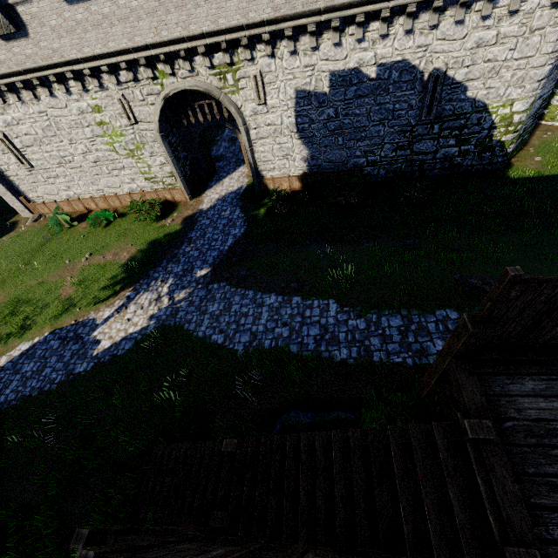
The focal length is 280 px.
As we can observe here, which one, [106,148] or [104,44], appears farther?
[106,148]

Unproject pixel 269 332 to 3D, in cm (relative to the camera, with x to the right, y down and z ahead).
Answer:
(-36, 210, 1091)

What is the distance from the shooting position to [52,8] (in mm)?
11859

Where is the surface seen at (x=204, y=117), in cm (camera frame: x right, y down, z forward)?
(-472, -1024, 1767)

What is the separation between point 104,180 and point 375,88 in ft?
57.5

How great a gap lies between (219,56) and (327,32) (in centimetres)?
502

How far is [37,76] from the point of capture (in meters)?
14.0

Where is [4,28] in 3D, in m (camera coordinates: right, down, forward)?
(-12.05, -11.01, 12.26)

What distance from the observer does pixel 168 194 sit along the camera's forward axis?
1919cm

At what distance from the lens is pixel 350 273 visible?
37.2 ft

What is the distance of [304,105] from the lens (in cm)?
1450

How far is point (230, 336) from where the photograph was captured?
11406 millimetres

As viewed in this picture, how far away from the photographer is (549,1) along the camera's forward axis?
11.0 m

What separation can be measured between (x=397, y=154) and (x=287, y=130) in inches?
256

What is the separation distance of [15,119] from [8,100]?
990 millimetres

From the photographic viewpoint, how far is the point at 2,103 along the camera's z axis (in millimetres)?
15305

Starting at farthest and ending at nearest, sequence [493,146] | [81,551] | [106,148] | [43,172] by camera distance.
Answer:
[43,172] → [106,148] → [493,146] → [81,551]

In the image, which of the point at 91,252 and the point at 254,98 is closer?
the point at 254,98

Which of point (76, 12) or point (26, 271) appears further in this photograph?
point (26, 271)

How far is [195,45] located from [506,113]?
610 inches

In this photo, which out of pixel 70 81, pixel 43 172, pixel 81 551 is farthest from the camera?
pixel 43 172

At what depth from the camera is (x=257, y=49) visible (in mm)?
12836

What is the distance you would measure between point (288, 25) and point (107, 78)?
942 centimetres
